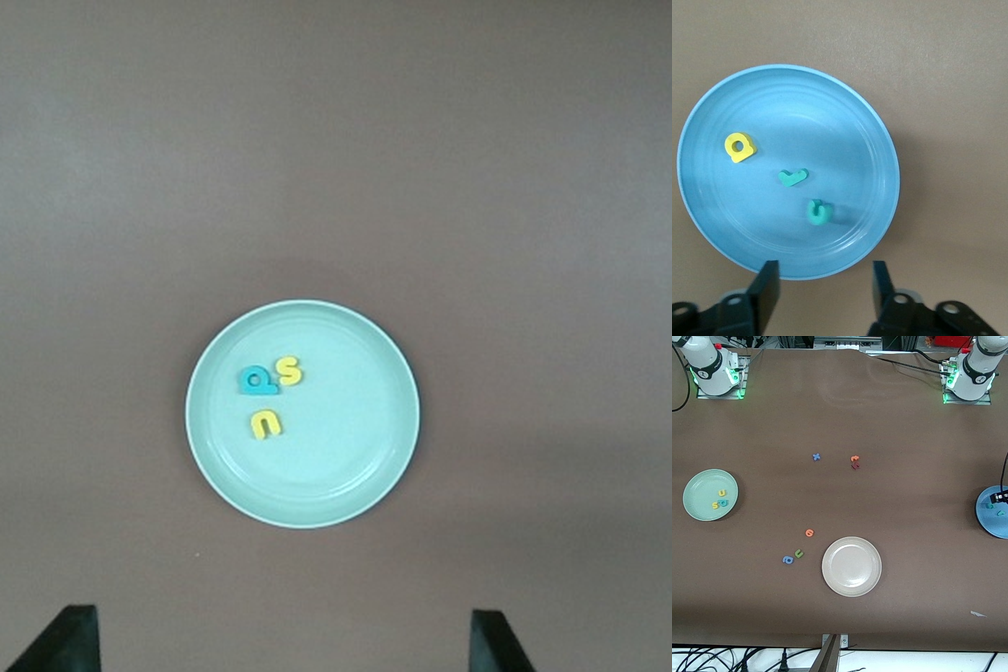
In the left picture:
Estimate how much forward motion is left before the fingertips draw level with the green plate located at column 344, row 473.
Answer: 398 millimeters
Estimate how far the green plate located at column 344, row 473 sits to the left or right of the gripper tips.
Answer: right 26 millimeters
